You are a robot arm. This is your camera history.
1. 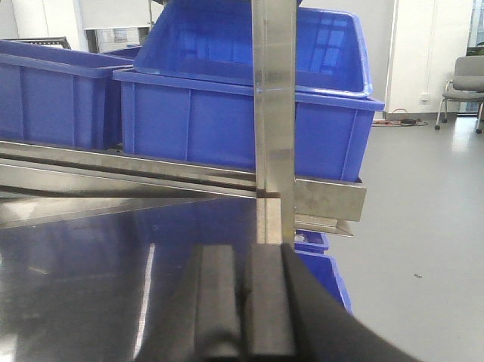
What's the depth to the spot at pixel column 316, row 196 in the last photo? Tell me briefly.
It's roughly 26.4 in from the lens.

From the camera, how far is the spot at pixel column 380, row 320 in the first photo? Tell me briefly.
Roughly 52.6 in.

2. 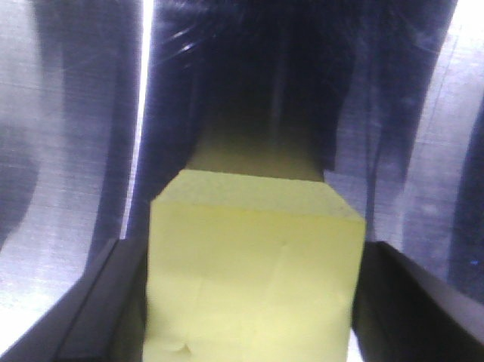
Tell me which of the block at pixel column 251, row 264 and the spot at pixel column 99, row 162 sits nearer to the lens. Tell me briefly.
The block at pixel column 251, row 264 is closest.

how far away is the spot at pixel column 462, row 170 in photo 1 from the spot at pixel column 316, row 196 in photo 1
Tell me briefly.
Looks like 105.2 in.

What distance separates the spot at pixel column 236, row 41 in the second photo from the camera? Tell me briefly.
I'd estimate 5.4 in.

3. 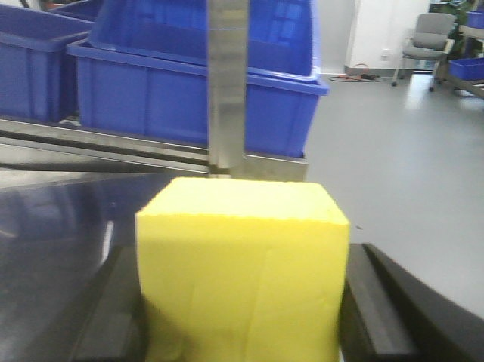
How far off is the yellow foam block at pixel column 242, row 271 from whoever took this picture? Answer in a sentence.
The camera is 3.4 in from the yellow foam block at pixel column 242, row 271.

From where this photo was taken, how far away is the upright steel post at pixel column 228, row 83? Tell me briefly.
That's 24.5 in.

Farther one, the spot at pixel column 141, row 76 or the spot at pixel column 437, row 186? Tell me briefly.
The spot at pixel column 437, row 186, by depth.

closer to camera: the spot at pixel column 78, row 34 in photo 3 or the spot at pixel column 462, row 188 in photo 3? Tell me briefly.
The spot at pixel column 78, row 34 in photo 3.

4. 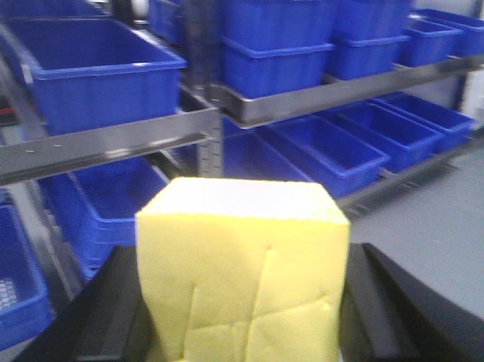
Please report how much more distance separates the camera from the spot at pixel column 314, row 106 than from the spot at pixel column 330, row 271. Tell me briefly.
52.8 in farther.

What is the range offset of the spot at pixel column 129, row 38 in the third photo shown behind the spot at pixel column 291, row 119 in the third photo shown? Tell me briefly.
6.3 in farther.

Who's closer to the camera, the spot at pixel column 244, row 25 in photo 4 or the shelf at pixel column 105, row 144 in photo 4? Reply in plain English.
Going with the shelf at pixel column 105, row 144 in photo 4.

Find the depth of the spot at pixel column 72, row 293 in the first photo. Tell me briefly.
Around 14.9 in.

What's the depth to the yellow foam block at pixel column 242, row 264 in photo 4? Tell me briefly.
About 3.5 in from the camera.

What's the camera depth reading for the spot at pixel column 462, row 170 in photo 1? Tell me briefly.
It's roughly 112.4 in from the lens.

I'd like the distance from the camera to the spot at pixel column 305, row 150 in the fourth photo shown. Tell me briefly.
About 72.5 in.

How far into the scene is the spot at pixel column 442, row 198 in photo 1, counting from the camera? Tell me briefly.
92.8 in.

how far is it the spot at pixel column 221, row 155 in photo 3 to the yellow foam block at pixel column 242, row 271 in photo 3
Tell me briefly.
Straight line: 23.5 in.

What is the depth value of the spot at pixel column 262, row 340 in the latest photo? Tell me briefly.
3.7 in from the camera.

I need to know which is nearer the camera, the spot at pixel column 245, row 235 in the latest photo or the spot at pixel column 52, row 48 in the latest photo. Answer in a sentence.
The nearer one is the spot at pixel column 245, row 235 in the latest photo.

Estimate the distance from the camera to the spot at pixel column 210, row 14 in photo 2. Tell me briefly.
5.3 in or so.

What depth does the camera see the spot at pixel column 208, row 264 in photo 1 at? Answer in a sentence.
The spot at pixel column 208, row 264 in photo 1 sits about 4.0 in away.

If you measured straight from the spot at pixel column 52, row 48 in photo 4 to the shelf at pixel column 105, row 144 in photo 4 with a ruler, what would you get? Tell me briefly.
Straight line: 14.3 in.

